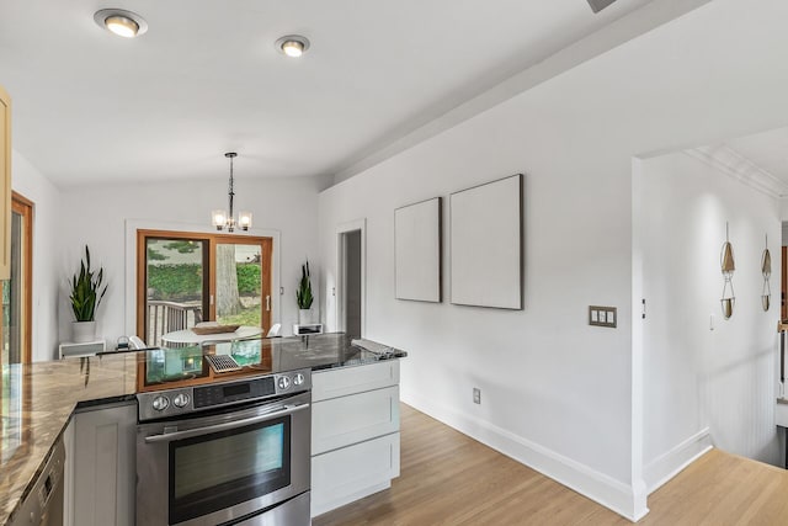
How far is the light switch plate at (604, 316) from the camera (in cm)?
244.1
